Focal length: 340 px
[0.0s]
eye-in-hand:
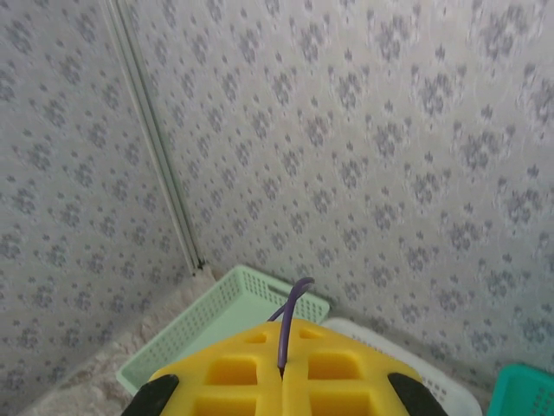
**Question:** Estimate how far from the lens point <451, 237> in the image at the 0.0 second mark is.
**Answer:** About 489 millimeters.

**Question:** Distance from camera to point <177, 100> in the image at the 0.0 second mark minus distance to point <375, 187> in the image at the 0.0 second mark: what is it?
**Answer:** I'd say 182 millimeters.

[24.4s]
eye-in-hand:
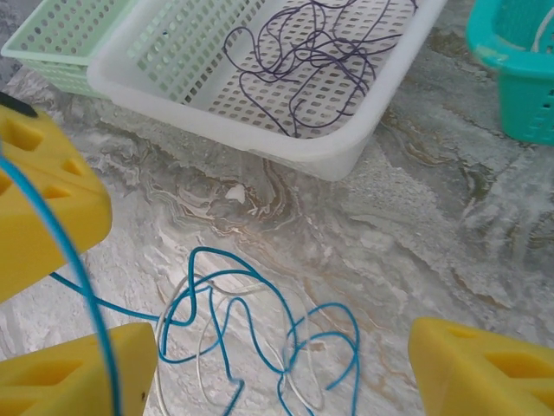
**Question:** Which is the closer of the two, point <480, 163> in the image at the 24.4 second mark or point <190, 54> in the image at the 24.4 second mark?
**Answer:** Point <480, 163> in the image at the 24.4 second mark is nearer the lens.

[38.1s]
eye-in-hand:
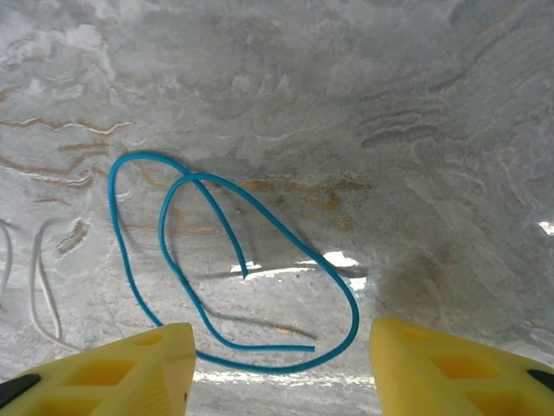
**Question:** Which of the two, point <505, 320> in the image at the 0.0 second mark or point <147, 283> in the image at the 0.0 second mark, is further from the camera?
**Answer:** Point <147, 283> in the image at the 0.0 second mark is more distant.

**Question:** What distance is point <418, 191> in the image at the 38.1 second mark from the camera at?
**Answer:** 84 millimeters from the camera.

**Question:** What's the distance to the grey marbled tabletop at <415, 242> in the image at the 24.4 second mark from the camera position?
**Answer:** The depth is 246 millimeters.

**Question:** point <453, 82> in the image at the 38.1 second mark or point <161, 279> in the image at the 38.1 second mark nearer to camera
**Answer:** Point <453, 82> in the image at the 38.1 second mark is closer to the camera.

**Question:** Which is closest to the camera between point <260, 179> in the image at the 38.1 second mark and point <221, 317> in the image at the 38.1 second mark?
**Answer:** I'd say point <260, 179> in the image at the 38.1 second mark.

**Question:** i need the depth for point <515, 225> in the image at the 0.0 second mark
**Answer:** About 428 millimeters from the camera.

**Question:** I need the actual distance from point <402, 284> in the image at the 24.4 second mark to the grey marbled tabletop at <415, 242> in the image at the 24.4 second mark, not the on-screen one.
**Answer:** It comes to 33 millimeters.

